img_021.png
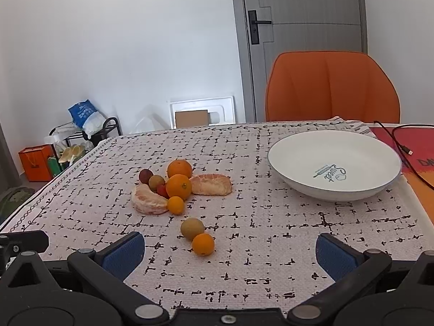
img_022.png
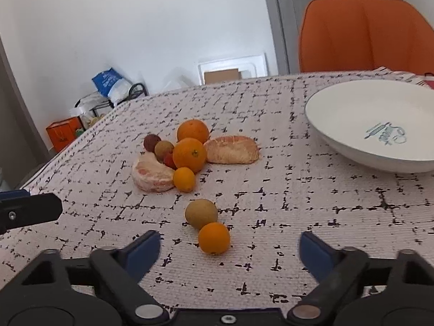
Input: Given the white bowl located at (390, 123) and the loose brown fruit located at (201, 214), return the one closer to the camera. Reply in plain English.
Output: The loose brown fruit is nearer.
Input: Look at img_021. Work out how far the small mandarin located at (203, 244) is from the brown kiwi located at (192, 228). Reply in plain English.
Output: I get 31 mm.
